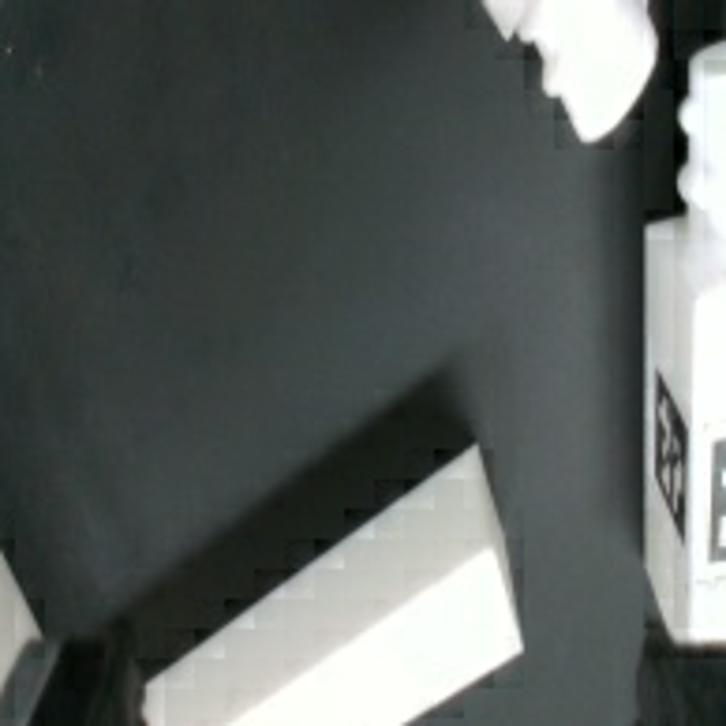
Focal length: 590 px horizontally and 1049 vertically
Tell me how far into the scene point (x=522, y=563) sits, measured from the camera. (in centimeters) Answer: ~18.8cm.
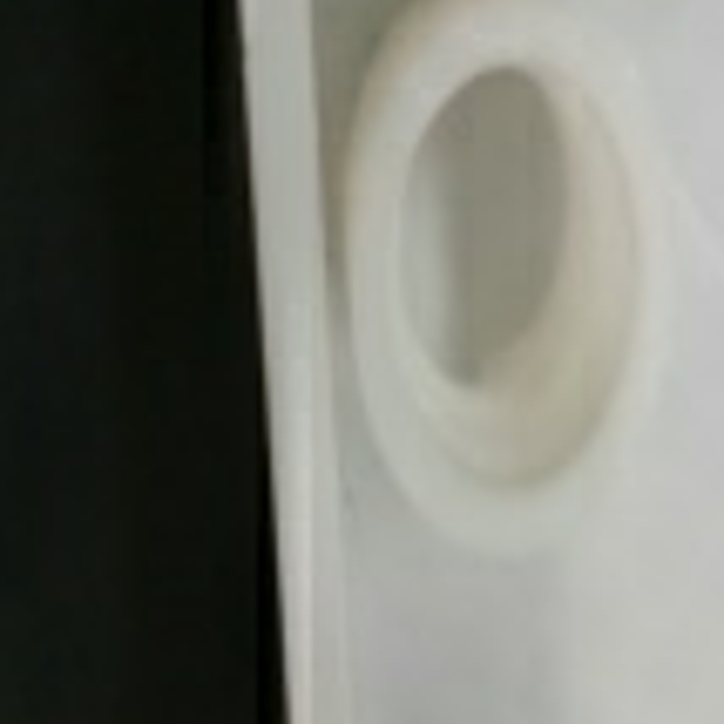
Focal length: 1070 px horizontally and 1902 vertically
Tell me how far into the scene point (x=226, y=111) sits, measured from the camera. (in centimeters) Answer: ~13.1cm.
